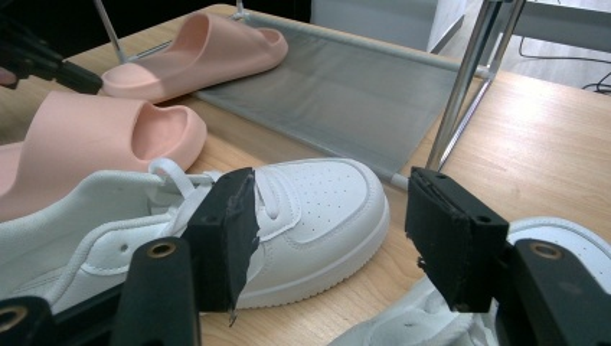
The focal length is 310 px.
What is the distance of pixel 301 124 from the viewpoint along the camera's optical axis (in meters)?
0.365

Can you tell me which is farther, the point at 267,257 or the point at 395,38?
the point at 395,38

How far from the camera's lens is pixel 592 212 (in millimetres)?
270

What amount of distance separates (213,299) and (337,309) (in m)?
0.165

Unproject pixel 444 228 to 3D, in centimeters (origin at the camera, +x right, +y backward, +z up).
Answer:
(3.6, -8.0, -1.4)

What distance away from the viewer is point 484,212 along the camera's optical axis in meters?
0.073

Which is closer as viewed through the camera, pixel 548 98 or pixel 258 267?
pixel 258 267

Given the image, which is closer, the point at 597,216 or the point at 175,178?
the point at 175,178

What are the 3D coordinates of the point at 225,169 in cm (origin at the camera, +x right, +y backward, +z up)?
(-8.1, -32.0, 0.3)

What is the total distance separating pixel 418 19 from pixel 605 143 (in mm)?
1524

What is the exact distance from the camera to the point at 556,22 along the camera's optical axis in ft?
4.424

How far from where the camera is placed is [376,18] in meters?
1.736

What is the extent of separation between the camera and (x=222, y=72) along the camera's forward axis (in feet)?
1.350

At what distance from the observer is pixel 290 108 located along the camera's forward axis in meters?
0.388

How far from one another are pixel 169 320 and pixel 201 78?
0.399 meters

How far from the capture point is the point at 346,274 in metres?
0.223

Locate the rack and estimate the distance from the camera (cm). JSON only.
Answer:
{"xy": [391, 97], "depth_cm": 40.0}

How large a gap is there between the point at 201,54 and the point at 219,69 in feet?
0.096
